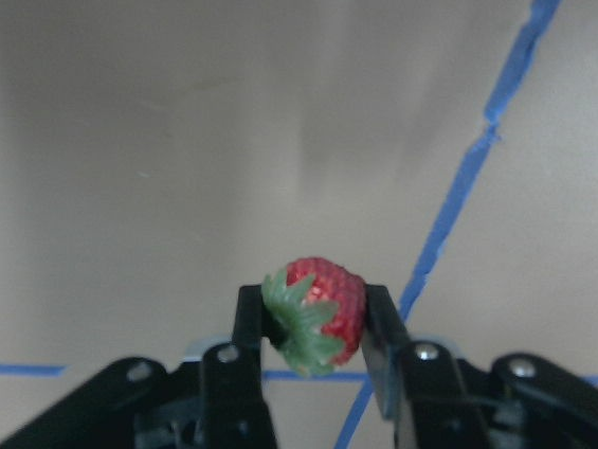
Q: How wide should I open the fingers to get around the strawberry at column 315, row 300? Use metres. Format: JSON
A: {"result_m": 0.026}
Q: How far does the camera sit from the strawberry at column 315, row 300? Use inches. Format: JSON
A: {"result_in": 5.2}
